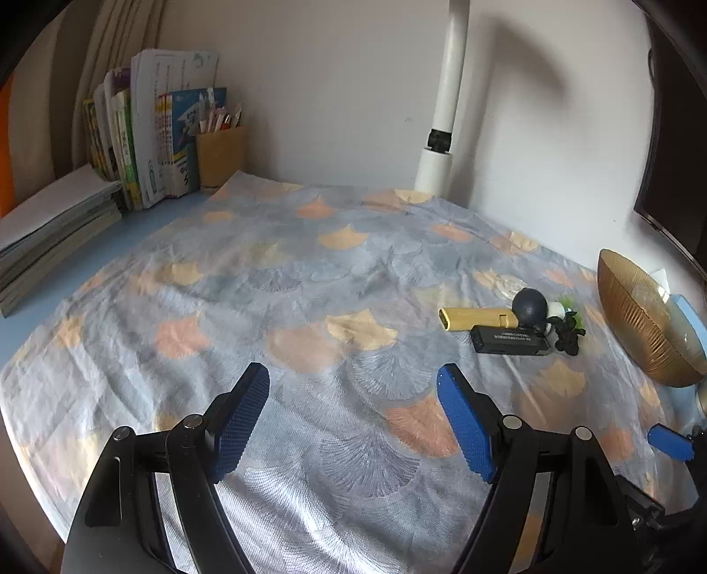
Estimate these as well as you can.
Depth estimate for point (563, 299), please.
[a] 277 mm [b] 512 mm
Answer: a
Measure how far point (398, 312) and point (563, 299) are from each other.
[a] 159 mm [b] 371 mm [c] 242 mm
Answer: c
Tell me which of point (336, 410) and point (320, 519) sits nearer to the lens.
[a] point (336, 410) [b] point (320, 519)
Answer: b
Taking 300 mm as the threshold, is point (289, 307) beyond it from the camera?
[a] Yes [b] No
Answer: b
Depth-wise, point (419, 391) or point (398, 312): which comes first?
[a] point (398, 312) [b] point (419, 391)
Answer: b
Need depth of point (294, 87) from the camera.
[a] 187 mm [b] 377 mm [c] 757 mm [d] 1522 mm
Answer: b
